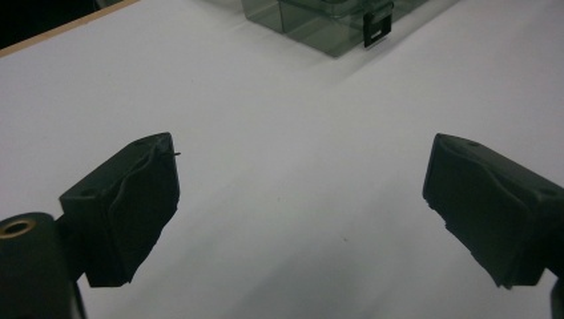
Query: Estimate how far the spot at pixel x=246, y=91 lies from the black latch near x=378, y=25 in the physical scene. (in centimetres)
Result: Approximately 11.3 cm
